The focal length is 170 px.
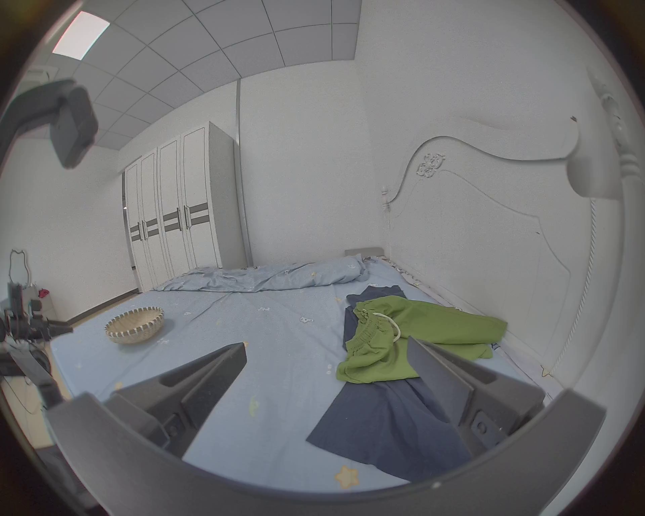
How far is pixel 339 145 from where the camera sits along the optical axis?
1.729 meters

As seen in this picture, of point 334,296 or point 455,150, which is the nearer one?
point 455,150

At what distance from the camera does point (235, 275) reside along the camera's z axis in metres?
1.099

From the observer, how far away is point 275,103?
5.366 ft

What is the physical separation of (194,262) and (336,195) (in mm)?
1681

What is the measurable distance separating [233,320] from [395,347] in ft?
1.932

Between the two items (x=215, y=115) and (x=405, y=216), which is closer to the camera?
(x=405, y=216)

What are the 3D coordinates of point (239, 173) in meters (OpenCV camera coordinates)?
(-0.976, -1.015, 1.827)

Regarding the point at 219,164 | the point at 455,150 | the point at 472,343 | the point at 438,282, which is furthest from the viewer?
the point at 219,164

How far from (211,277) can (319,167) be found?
1.536 m

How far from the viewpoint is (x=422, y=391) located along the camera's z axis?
0.818 ft

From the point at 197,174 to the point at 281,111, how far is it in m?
1.224

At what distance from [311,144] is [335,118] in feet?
1.403

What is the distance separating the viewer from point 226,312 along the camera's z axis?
2.289 feet

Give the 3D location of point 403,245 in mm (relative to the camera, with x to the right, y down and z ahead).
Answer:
(518, -82, 1041)

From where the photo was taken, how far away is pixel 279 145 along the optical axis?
1.762 metres

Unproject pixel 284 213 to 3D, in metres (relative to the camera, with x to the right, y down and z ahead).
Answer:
(-0.429, -0.513, 1.921)

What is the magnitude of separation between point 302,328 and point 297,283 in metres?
0.406

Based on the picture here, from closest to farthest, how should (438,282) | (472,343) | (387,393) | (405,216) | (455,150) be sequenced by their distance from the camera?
(387,393), (472,343), (455,150), (438,282), (405,216)

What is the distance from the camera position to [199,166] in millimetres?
1352

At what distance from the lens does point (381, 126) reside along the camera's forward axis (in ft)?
3.747

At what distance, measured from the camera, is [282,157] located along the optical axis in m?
1.790

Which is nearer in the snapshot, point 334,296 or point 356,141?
point 334,296
